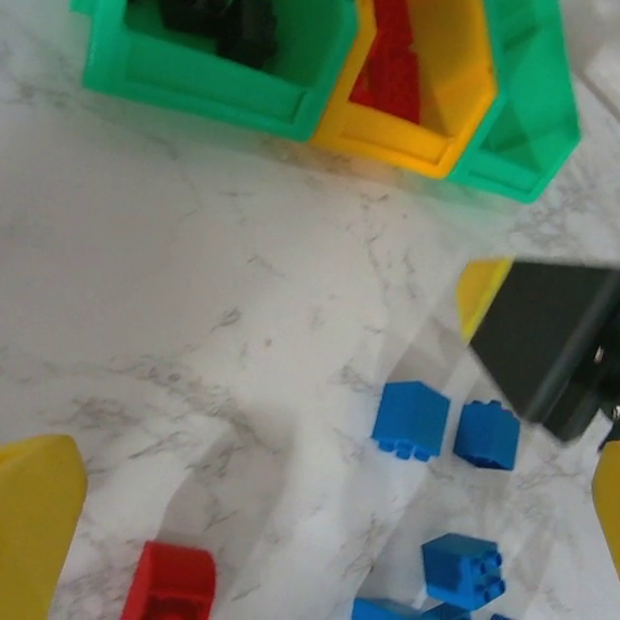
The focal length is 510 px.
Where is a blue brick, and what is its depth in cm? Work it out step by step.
Position in the image: (489, 428)
Edge pixels: (457, 429), (518, 439)
Span in the image = √((518 - 457)² + (439 - 429)²) = 62 px
True span ≈ 4.3 cm
Depth = focal length · true span / span in the image = 510 · 4.3 / 62 = 35.4 cm
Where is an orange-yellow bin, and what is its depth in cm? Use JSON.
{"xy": [458, 83], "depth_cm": 35.0}
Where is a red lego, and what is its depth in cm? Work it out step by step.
Position in the image: (174, 580)
Edge pixels: (133, 581), (215, 581)
Span in the image = 215 - 133 = 82 px
True span ≈ 3.4 cm
Depth = focal length · true span / span in the image = 510 · 3.4 / 82 = 21.1 cm
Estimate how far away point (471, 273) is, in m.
0.200
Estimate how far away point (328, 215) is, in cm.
33.2
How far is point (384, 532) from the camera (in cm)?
31.7
